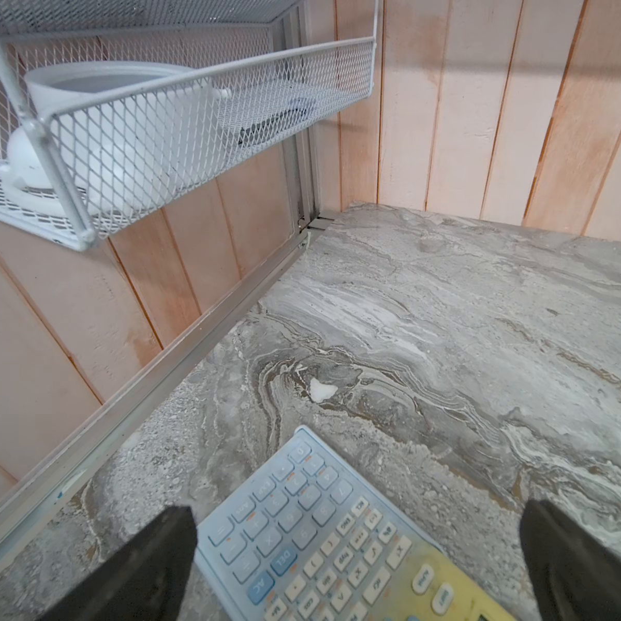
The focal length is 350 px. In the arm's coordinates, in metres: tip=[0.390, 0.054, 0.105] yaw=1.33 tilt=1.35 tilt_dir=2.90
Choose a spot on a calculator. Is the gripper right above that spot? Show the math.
Calculator: at (331, 542)
Going straight down, the gripper lands at: (360, 604)
Error right in the image ≈ -0.014 m
Error up in the image ≈ 0.022 m
Image right, in the arm's axes = (cos(yaw), sin(yaw)) = (cos(1.33), sin(1.33)) = (0.238, 0.971)
Image up, in the arm's axes = (-sin(yaw), cos(yaw)) = (-0.971, 0.238)
Move = error right × image right + error up × image up = -0.014 × (0.238, 0.971) + 0.022 × (-0.971, 0.238) = (-0.025, -0.008) m
Goal = tip + move = (0.390, 0.054) + (-0.025, -0.008) = (0.365, 0.046) m
Length of the move = √((-0.025)² + (-0.008)²) = 0.026 m
Lined up (within 0.02 m)? 0.026 ≥ 0.02, so no
